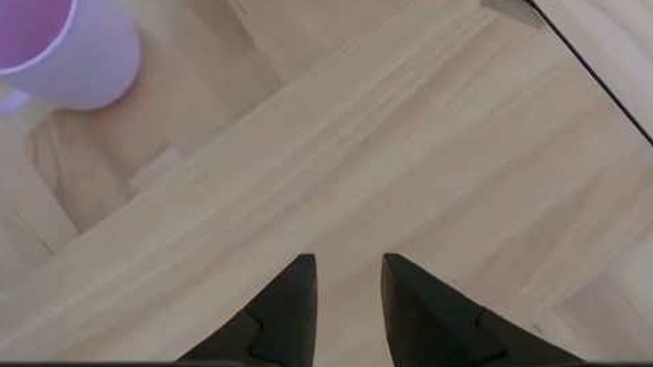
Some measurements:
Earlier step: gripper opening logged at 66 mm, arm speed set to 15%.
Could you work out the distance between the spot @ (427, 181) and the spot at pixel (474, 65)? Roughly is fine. 7cm.
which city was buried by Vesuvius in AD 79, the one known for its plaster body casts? Pompeii
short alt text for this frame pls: Purple mug on pale wood, seen from a gripper camera
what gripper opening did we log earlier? 66 mm
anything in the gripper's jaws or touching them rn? No, nothing
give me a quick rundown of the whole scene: A pale wood-grain surface fills most of the view, with a light purple mug partly cut off at the top left. Two black gripper fingers come in from the bottom edge, and a thin dark line crosses the top right corner with a small greyish patch at its upper end.
